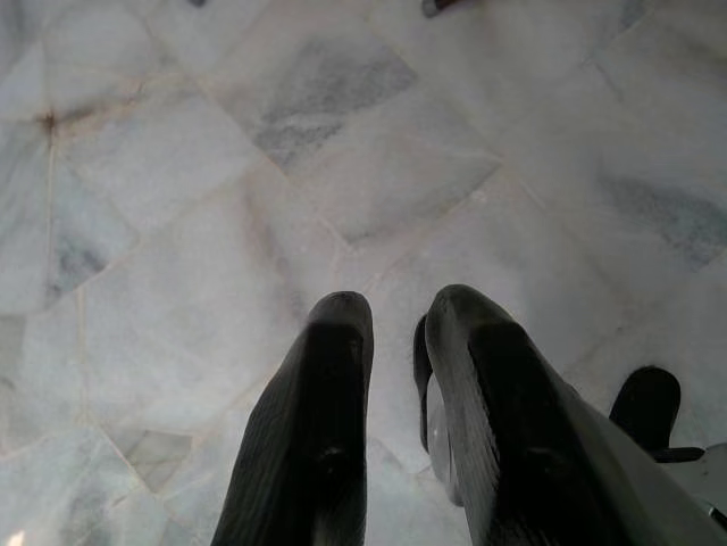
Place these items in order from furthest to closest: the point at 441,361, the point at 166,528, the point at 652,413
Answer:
the point at 166,528
the point at 652,413
the point at 441,361

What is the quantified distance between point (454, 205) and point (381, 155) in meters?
0.129

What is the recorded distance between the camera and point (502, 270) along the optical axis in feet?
2.079

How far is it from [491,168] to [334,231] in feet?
0.784

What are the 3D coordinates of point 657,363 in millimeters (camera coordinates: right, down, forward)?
(385, 123, 608)

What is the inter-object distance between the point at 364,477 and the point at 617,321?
25.42 inches

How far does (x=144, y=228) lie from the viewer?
697 millimetres

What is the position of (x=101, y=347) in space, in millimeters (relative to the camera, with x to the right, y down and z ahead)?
(-401, 115, 689)

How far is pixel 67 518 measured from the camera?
2.210 ft

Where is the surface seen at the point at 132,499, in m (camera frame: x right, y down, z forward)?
(-0.343, 0.334, 0.664)

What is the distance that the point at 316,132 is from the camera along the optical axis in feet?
2.238

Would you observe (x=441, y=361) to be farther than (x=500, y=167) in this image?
No

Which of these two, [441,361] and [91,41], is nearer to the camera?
[441,361]

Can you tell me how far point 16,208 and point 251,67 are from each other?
435 mm

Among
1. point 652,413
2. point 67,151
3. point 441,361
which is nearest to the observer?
point 441,361

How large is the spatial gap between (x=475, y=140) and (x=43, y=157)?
678mm

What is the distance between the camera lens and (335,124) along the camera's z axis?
26.78 inches

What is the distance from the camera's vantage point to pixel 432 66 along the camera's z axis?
2.212 ft

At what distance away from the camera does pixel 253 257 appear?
0.675 m

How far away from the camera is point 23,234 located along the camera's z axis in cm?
71.8

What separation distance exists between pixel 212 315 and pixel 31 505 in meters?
0.395

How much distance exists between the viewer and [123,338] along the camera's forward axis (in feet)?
2.251

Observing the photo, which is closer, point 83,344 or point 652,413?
point 652,413
